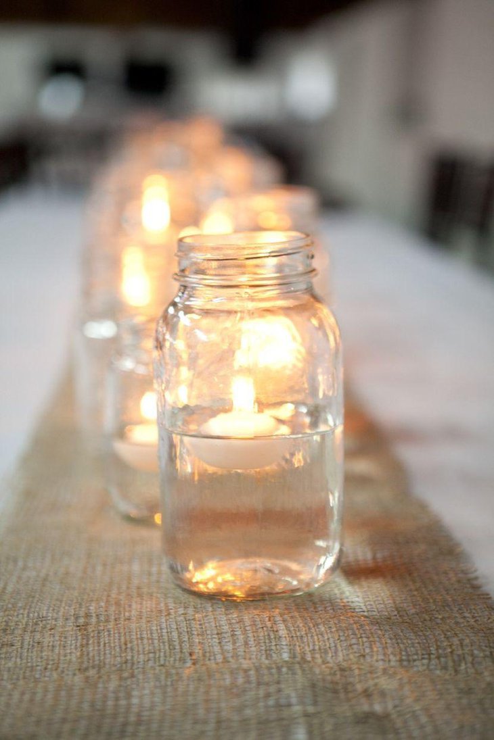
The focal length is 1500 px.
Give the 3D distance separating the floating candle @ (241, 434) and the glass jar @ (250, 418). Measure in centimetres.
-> 1.4 cm
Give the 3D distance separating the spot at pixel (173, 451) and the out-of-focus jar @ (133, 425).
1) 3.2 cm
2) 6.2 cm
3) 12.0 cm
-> 3) 12.0 cm
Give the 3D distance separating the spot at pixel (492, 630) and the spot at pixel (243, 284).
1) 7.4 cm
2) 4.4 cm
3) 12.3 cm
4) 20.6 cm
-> 4) 20.6 cm
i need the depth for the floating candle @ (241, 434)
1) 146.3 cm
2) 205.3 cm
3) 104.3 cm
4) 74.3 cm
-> 4) 74.3 cm
